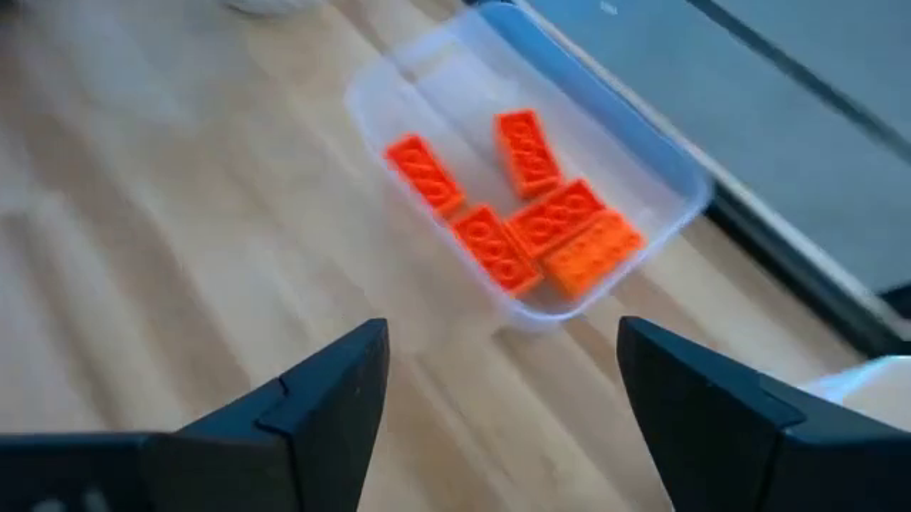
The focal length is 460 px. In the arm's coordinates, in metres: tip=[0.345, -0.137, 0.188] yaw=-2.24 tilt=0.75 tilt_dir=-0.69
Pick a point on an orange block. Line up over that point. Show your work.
Orange block: at (478, 228)
Spot straight below the gripper: (472, 405)
Offset right in the image ≈ 0.004 m
Offset up in the image ≈ 0.113 m
Image right, in the arm's axes = (cos(yaw), sin(yaw)) = (cos(-2.24), sin(-2.24)) = (-0.620, -0.784)
Image up, in the arm's axes = (-sin(yaw), cos(yaw)) = (0.784, -0.620)
Move = offset right × image right + offset up × image up = 0.004 × (-0.620, -0.784) + 0.113 × (0.784, -0.620) = (0.086, -0.073) m
Target = tip + move = (0.345, -0.137) + (0.086, -0.073) = (0.431, -0.210) m
Length of the move = √(0.086² + (-0.073)²) = 0.113 m
Lined up to begin with (within 0.02 m)? 0.113 ≥ 0.02, so no
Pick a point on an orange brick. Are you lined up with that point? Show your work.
Orange brick: at (558, 215)
Spot straight below the gripper: (472, 405)
Offset right in the image ≈ 0.060 m
Offset up in the image ≈ 0.126 m
Image right, in the arm's axes = (cos(yaw), sin(yaw)) = (cos(-2.24), sin(-2.24)) = (-0.620, -0.784)
Image up, in the arm's axes = (-sin(yaw), cos(yaw)) = (0.784, -0.620)
Move = offset right × image right + offset up × image up = 0.060 × (-0.620, -0.784) + 0.126 × (0.784, -0.620) = (0.062, -0.125) m
Target = tip + move = (0.345, -0.137) + (0.062, -0.125) = (0.407, -0.262) m
Length of the move = √(0.062² + (-0.125)²) = 0.140 m
Lined up (within 0.02 m)? 0.140 ≥ 0.02, so no
